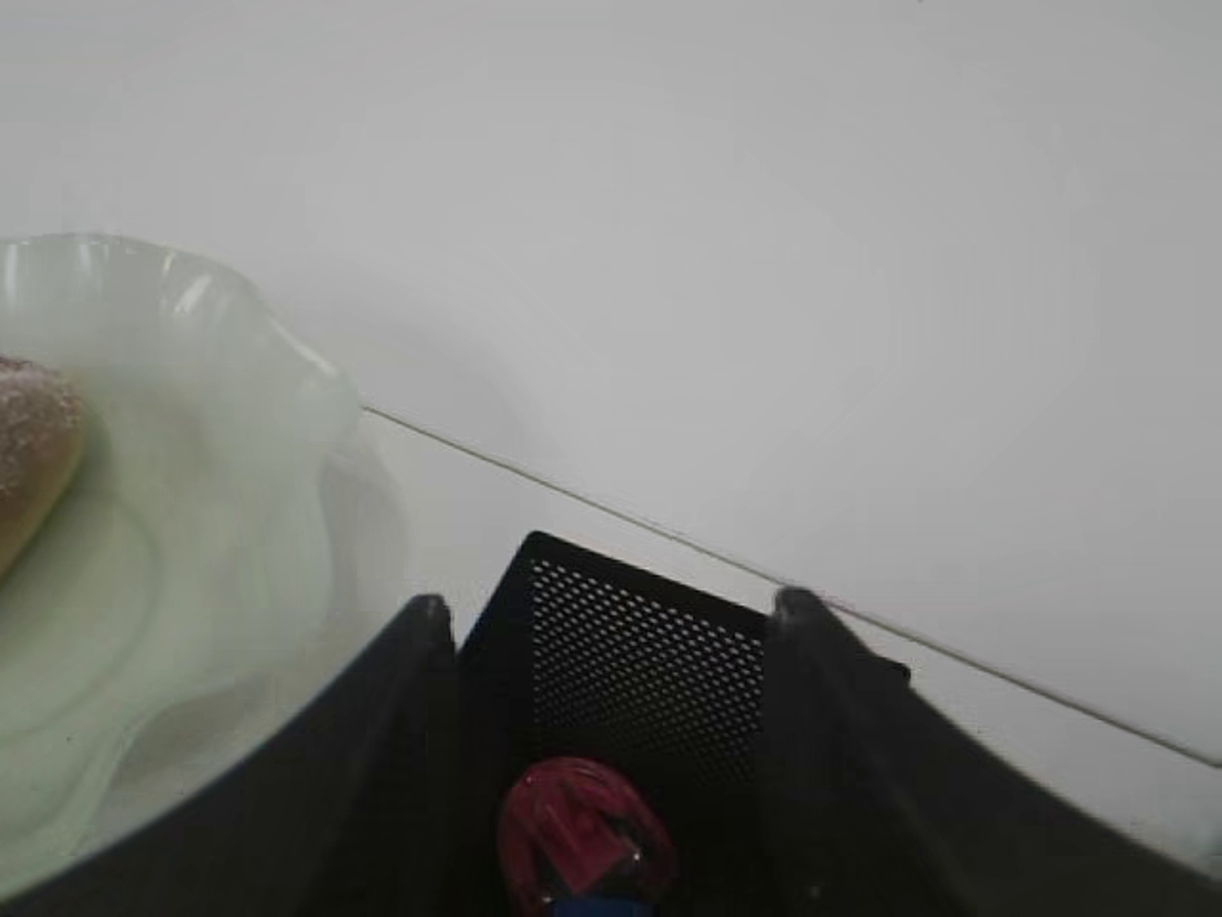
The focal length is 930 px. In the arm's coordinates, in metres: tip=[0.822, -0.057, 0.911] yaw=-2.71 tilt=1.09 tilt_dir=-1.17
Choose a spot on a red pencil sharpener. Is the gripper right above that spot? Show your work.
Red pencil sharpener: at (583, 837)
Going straight down, the gripper lands at: (574, 851)
Error right in the image ≈ 0.002 m
Error up in the image ≈ 0.004 m
Image right, in the arm's axes = (cos(yaw), sin(yaw)) = (cos(-2.71), sin(-2.71)) = (-0.908, -0.418)
Image up, in the arm's axes = (-sin(yaw), cos(yaw)) = (0.418, -0.908)
Move = error right × image right + error up × image up = 0.002 × (-0.908, -0.418) + 0.004 × (0.418, -0.908) = (0.000, -0.004) m
Target = tip + move = (0.822, -0.057) + (0.000, -0.004) = (0.822, -0.061) m
Length of the move = √(0.000² + (-0.004)²) = 0.004 m
Lined up (within 0.02 m)? 0.004 < 0.02, so yes
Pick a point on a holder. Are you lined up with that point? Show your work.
Holder: at (650, 652)
Going straight down, the gripper lands at: (574, 851)
Error right in the image ≈ 0.012 m
Error up in the image ≈ 0.022 m
Image right, in the arm's axes = (cos(yaw), sin(yaw)) = (cos(-2.71), sin(-2.71)) = (-0.908, -0.418)
Image up, in the arm's axes = (-sin(yaw), cos(yaw)) = (0.418, -0.908)
Move = error right × image right + error up × image up = 0.012 × (-0.908, -0.418) + 0.022 × (0.418, -0.908) = (-0.002, -0.025) m
Target = tip + move = (0.822, -0.057) + (-0.002, -0.025) = (0.820, -0.082) m
Length of the move = √((-0.002)² + (-0.025)²) = 0.025 m
Lined up (within 0.02 m)? 0.025 ≥ 0.02, so no
